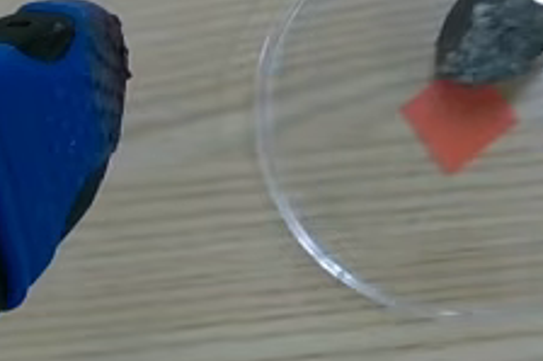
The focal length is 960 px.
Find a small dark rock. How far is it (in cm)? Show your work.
Pixel: (495, 35)
Edge pixels: (447, 14), (534, 63)
Span in the image = √((534 − 447)² + (63 − 14)²) = 100 px
Actual span ≈ 2.3 cm
Depth = focal length × actual span / span in the image = 960 × 2.3 / 100 = 22.1 cm
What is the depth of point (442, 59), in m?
0.215
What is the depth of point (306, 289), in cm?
21.0
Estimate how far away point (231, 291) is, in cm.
21.1
